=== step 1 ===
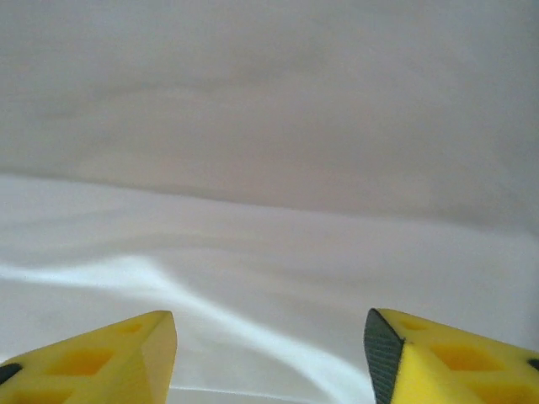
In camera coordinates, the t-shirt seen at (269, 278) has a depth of 7.4in.
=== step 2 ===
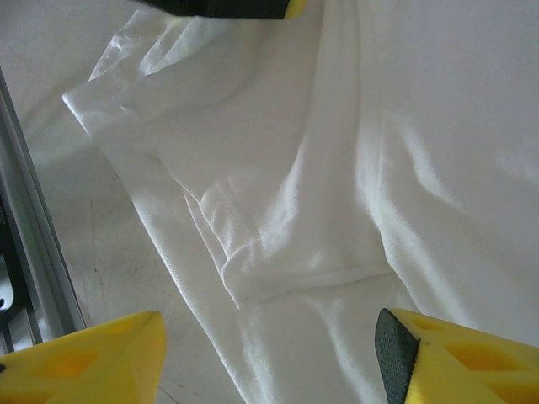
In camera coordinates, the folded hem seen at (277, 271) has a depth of 6.7in.
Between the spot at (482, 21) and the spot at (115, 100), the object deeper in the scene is the spot at (115, 100).
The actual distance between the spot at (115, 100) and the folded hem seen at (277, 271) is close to 7.4in.
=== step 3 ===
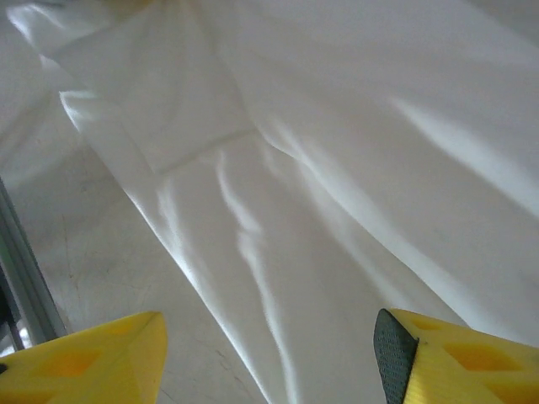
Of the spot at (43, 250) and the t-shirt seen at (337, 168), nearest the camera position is the t-shirt seen at (337, 168).
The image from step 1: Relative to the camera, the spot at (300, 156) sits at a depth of 7.8in.
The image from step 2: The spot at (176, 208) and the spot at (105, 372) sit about 5.9in from each other.
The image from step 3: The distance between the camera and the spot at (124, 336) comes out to 3.0in.
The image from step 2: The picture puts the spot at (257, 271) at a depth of 6.9in.
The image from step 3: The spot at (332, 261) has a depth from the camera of 6.8in.
